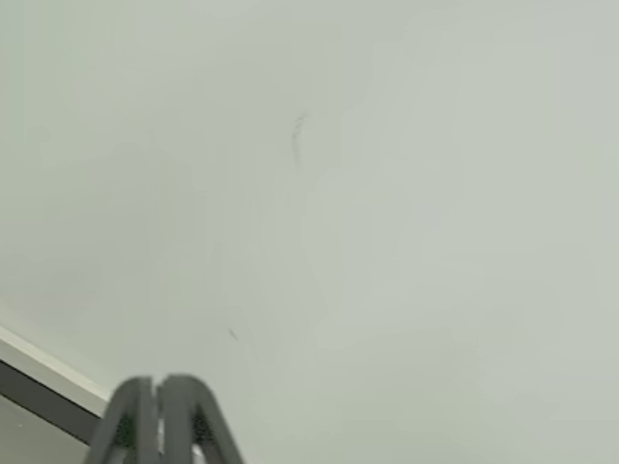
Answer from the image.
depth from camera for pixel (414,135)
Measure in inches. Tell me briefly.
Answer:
Looks like 23.0 inches.
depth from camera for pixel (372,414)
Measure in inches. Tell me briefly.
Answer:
Looks like 27.8 inches.
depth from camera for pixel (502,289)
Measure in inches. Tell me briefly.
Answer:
Looks like 25.5 inches.
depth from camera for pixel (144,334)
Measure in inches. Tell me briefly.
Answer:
Looks like 25.8 inches.
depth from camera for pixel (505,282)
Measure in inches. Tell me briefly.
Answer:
Looks like 25.4 inches.
